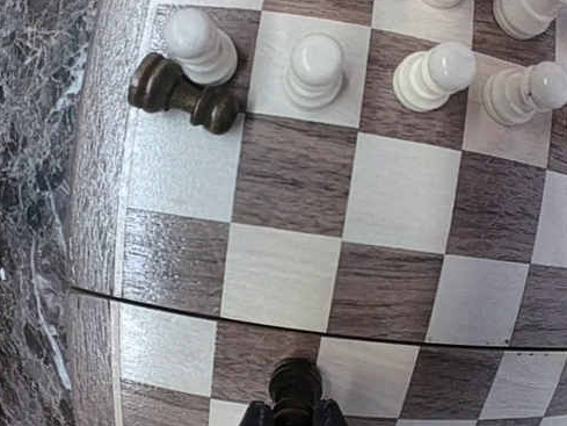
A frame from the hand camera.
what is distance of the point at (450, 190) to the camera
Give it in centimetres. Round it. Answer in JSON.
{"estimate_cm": 10}

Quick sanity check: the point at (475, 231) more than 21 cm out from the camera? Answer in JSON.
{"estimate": false}

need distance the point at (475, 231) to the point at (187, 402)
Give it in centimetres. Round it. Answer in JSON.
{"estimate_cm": 10}

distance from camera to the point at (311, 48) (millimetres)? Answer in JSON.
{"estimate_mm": 76}

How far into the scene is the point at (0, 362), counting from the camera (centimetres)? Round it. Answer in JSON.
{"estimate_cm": 15}

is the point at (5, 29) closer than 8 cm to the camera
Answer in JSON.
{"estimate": false}

